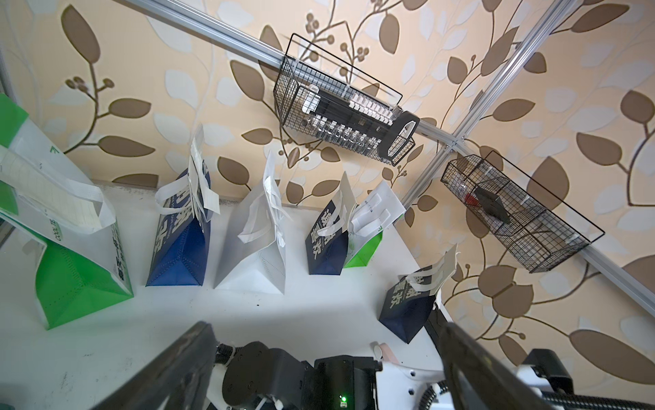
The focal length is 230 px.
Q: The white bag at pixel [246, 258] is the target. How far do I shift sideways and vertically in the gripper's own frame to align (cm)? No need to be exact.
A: To line the gripper up with the white bag at pixel [246, 258] in its own frame, it should move 17 centimetres left and 23 centimetres down.
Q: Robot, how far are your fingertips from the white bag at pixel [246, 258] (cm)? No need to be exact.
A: 43 centimetres away.
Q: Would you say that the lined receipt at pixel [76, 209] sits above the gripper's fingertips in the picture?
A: Yes.
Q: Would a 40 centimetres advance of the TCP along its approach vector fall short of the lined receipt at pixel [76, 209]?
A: No
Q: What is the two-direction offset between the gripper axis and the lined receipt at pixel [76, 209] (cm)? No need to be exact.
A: Move the gripper 37 centimetres left and 7 centimetres down.
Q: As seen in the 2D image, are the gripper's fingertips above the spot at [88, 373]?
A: Yes.
